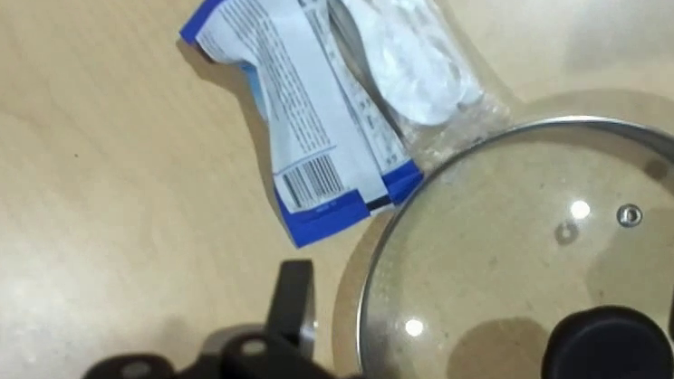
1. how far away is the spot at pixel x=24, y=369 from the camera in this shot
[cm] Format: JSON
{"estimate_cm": 35.2}
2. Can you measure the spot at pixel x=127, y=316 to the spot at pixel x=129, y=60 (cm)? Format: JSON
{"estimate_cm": 13.0}
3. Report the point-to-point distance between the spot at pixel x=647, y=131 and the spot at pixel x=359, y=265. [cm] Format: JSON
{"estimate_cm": 15.9}
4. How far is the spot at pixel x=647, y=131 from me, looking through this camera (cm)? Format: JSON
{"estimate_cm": 32.5}
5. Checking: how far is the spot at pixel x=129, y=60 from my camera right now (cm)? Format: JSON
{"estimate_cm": 33.4}
